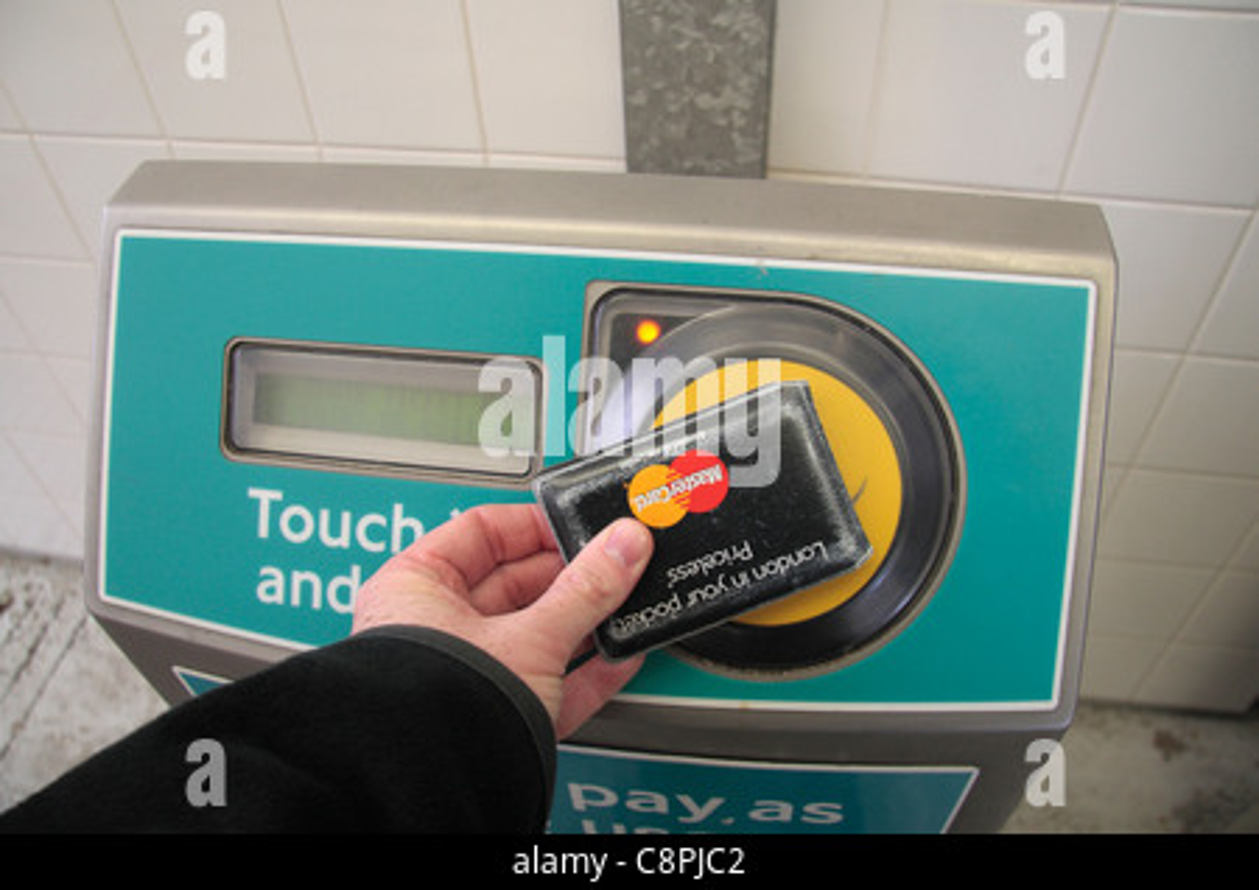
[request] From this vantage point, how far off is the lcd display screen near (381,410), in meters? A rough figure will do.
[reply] 0.35 m, roughly.
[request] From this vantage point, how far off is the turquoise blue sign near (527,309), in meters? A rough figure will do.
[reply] 0.34 m, roughly.
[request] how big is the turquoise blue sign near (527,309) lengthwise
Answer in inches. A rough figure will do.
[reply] I'd say 14 in.
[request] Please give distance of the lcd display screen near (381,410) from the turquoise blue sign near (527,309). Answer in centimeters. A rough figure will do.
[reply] Straight line: 7 cm.
